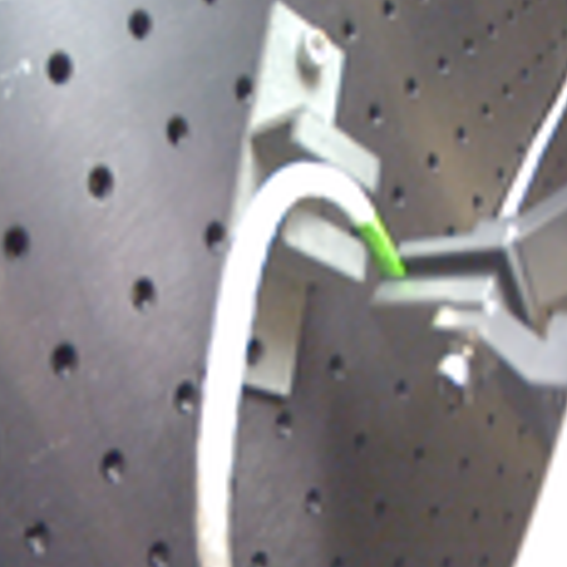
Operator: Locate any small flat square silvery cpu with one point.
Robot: No small flat square silvery cpu visible
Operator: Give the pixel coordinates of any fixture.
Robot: (298, 110)
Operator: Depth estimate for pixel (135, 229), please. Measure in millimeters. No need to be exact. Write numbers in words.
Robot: One hundred thirty-two millimetres
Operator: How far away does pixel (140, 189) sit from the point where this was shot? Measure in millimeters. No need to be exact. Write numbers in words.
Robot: One hundred thirty-three millimetres
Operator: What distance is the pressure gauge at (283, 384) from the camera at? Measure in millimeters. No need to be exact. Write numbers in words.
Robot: Not in the image
